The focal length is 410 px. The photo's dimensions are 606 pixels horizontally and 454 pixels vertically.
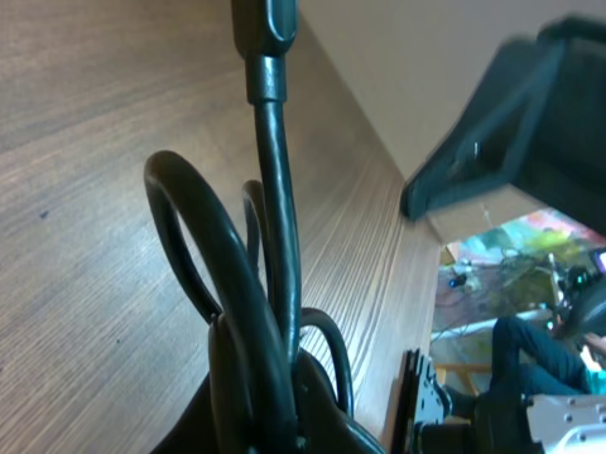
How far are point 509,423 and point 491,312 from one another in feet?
7.067

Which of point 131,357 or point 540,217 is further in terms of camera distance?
point 540,217

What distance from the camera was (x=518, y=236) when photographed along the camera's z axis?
7.858ft

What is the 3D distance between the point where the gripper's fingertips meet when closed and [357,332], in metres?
0.468

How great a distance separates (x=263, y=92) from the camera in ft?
0.257

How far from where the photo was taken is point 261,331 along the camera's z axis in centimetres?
6.5

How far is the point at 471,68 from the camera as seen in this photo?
761 mm

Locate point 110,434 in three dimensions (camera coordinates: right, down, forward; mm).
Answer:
(-129, 139, 260)

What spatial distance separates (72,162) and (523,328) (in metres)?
1.784

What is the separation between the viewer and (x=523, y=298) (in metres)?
2.338

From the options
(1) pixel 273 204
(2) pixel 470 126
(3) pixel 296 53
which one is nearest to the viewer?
(1) pixel 273 204

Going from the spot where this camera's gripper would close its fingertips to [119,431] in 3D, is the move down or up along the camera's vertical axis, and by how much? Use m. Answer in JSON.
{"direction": "down", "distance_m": 0.106}

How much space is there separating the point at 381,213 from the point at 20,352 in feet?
1.998

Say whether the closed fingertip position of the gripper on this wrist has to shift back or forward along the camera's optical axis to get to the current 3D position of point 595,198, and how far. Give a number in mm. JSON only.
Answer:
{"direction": "forward", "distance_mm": 81}

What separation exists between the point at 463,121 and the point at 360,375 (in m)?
0.423

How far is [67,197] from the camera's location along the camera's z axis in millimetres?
295

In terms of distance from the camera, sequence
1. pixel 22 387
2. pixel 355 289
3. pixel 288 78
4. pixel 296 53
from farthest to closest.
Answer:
pixel 296 53, pixel 288 78, pixel 355 289, pixel 22 387

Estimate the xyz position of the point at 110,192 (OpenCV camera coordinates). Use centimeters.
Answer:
(-16.0, -2.9, 32.6)

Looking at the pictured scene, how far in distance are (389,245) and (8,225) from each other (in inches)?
22.89

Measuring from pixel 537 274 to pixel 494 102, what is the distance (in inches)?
95.86

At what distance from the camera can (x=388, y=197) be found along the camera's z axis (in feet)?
2.617

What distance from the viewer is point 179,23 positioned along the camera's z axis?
1.580 ft

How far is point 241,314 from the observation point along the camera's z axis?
0.065 m

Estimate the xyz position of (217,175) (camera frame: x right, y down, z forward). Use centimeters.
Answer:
(-9.3, -5.6, 43.8)

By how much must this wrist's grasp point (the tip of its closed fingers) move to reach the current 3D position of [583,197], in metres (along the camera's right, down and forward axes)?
(0.124, -0.046, 0.083)

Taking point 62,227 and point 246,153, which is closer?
point 62,227
